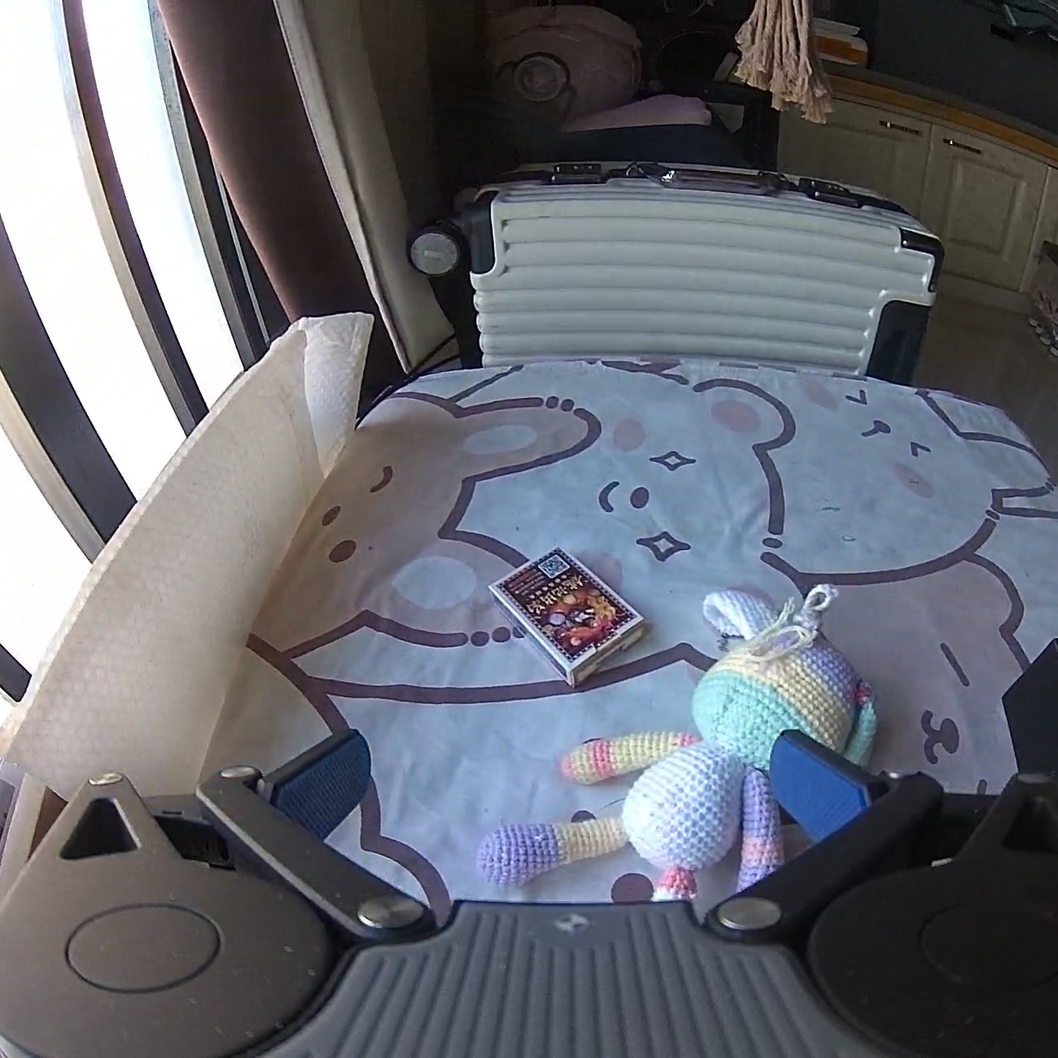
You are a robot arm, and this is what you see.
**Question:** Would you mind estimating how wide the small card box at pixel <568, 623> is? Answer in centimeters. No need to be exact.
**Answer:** around 6 cm

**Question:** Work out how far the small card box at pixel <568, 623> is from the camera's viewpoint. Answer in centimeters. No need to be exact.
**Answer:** around 37 cm

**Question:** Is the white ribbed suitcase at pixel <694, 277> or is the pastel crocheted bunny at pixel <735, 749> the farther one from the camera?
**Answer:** the white ribbed suitcase

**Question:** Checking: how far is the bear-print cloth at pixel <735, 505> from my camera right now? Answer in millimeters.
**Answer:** around 459 mm

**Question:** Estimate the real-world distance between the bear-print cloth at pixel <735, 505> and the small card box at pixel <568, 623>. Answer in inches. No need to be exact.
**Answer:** around 7 in

